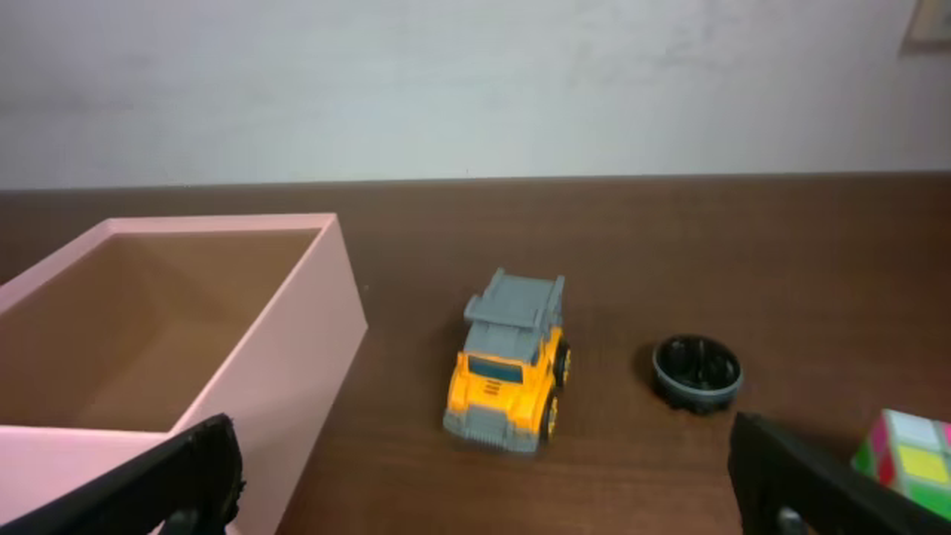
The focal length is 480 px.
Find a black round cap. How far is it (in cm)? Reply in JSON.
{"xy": [697, 370], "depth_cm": 29.8}
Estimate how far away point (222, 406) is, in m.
0.21
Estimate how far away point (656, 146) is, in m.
0.60
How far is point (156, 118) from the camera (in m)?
0.65
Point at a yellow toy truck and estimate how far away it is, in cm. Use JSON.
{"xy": [510, 360], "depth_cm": 26.4}
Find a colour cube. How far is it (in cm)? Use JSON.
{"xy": [910, 454], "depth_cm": 20.3}
